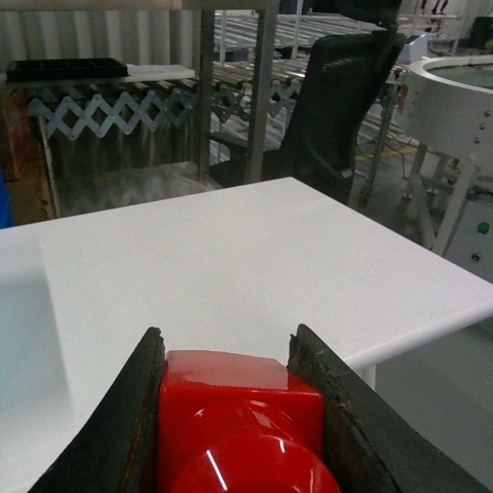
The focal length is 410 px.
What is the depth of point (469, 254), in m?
1.556
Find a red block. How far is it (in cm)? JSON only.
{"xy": [238, 421], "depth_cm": 7.1}
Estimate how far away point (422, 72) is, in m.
1.701
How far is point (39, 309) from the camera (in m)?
0.513
